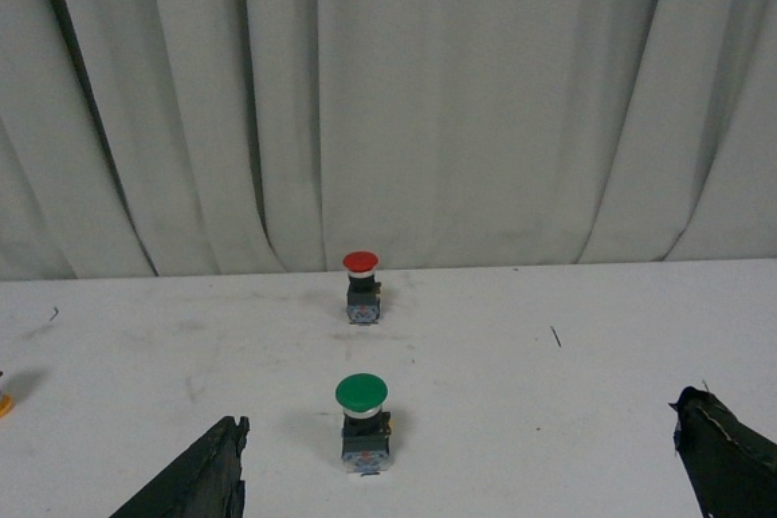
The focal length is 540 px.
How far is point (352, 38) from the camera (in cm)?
53.9
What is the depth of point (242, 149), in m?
0.599
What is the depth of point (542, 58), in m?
0.554
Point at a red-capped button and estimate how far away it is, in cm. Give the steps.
Position in the image: (357, 262)
Endpoints: (342, 261), (377, 261)
Apparent span = 377 − 342 = 35 px
Physical span ≈ 3.8 cm
Distance = focal length × physical span ÷ apparent span = 540 × 3.8 ÷ 35 = 58.6 cm
